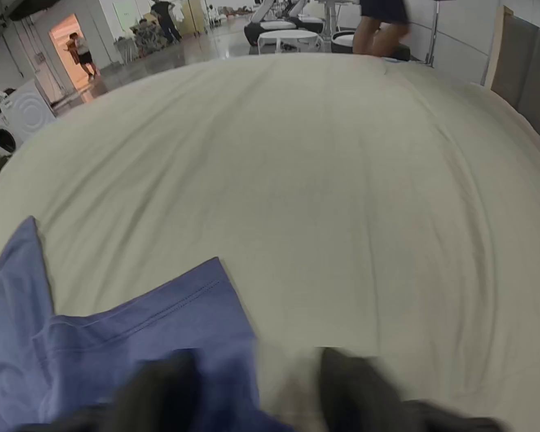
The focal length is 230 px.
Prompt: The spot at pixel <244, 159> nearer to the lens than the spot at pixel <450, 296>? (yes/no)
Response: no

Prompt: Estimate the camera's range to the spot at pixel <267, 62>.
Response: The scene depth at the spot at pixel <267, 62> is 501 mm.

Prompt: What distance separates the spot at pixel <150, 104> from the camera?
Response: In camera coordinates, the spot at pixel <150, 104> has a depth of 392 mm.

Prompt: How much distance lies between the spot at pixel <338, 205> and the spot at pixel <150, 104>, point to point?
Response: The vector from the spot at pixel <338, 205> to the spot at pixel <150, 104> has a length of 418 mm.

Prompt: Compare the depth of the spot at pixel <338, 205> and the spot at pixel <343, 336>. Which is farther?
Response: Measured from the camera, the farther of the spot at pixel <338, 205> and the spot at pixel <343, 336> is the spot at pixel <338, 205>.

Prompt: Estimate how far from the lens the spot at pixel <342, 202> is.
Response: From where the picture was taken, the spot at pixel <342, 202> is about 175 mm away.

